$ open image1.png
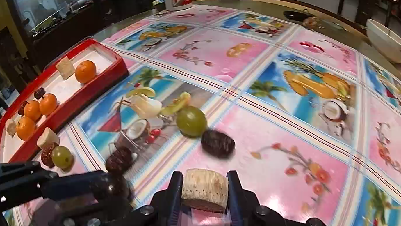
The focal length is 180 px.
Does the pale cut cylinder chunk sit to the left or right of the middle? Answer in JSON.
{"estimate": "left"}
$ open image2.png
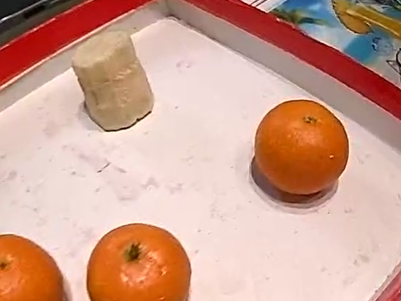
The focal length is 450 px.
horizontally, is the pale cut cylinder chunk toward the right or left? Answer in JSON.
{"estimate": "left"}
